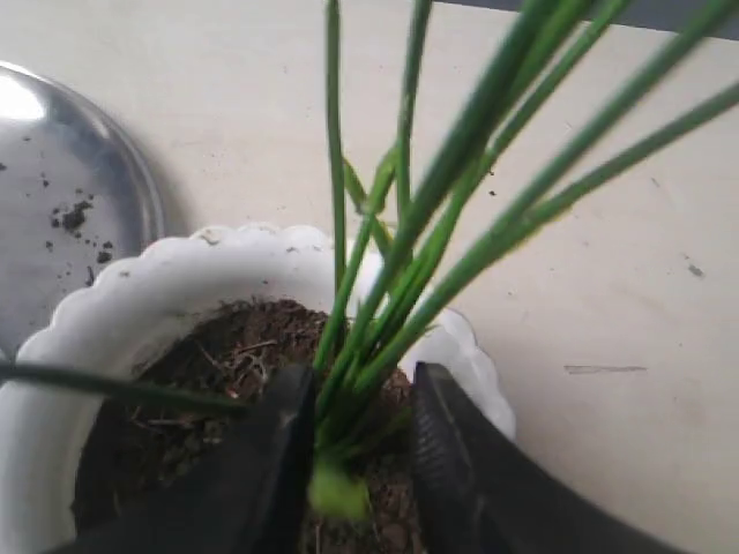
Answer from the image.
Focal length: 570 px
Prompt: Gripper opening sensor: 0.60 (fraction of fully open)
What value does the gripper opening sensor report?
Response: 0.60 of fully open

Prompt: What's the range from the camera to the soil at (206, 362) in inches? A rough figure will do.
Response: 7 inches

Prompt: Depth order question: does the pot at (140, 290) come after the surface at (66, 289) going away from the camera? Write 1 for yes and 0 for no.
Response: 0

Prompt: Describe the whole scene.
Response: A white pot with a wavy rim holds dark brown soil and a cluster of long green stems, with two blurry dark gripper fingers in front. To the left is a shiny round metal object with bits of soil on it. Everything sits on a pale surface with a few small specks of debris.

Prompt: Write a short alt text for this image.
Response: Dark gripper fingers reach toward the base of long green stems in a white pot of soil.

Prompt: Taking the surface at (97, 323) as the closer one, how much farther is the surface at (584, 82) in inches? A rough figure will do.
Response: 10 inches

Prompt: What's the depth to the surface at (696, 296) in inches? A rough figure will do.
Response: 12 inches

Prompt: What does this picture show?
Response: It shows a close-up of a plant with thin green stems in a white scalloped-edged pot, with two dark gripper fingers around the base of the stems.

